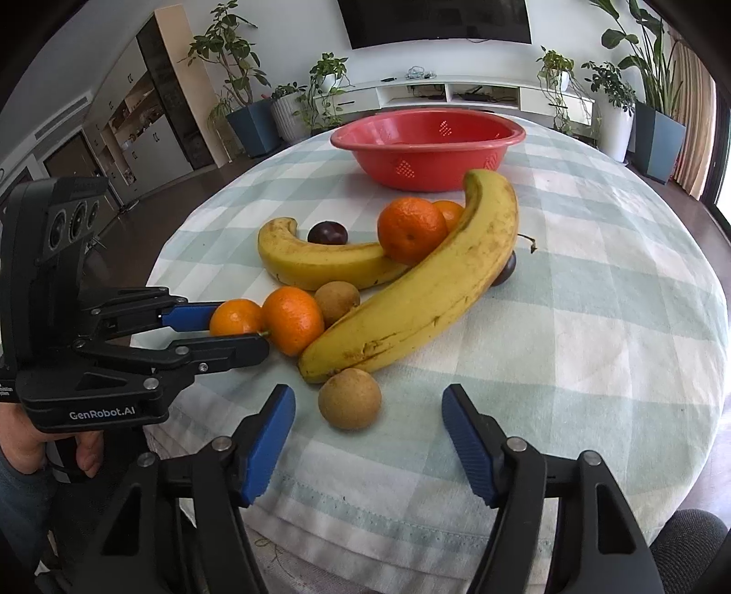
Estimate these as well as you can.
Looking at this photo, is the point at (542, 252) farther from the camera than the point at (579, 388)? Answer: Yes
When you look at this photo, can you tell me which of the two, the point at (359, 177) or the brown fruit @ (349, 398), is positioned farther away from the camera that took it? Answer: point at (359, 177)
How big is the depth gap between the point at (320, 329) and the long banana @ (420, 283) in centimetres? Answer: 2.6
